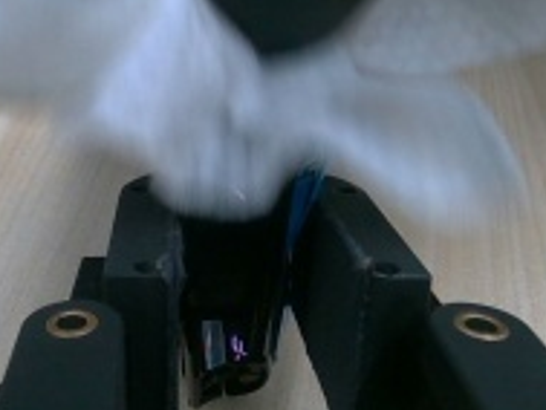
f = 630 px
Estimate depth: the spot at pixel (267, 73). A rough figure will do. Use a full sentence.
The camera sees the spot at pixel (267, 73) at a depth of 90 millimetres.
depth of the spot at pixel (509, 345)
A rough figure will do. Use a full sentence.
From the lens, the spot at pixel (509, 345) is about 70 millimetres away.
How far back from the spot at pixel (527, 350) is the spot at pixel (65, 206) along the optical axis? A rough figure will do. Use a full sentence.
Seen from the camera, the spot at pixel (65, 206) lies further off than the spot at pixel (527, 350) by about 85 millimetres.
